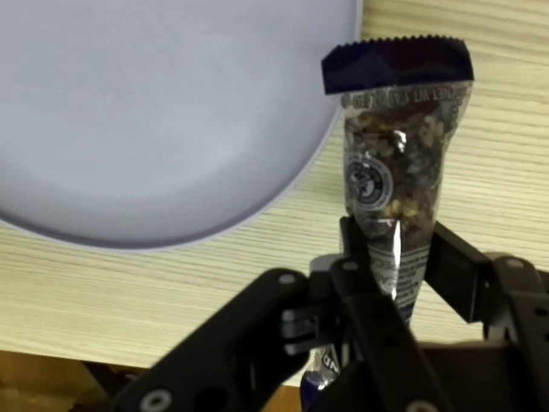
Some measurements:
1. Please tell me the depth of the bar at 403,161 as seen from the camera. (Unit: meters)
0.133
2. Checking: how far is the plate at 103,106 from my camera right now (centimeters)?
23.4
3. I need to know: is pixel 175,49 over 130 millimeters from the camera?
Yes.
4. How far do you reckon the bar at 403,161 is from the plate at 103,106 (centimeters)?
16.7
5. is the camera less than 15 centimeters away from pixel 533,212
No.
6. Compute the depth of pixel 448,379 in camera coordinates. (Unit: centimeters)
8.3
